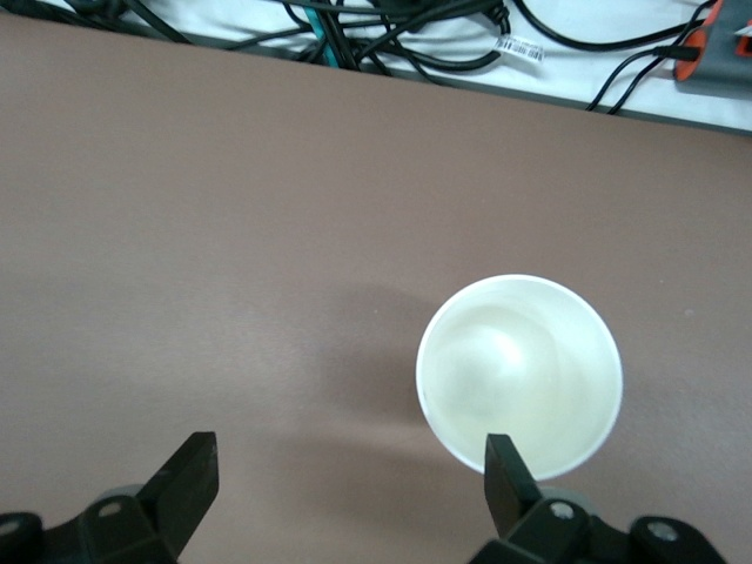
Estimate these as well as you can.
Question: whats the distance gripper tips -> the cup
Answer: Around 0.122 m.

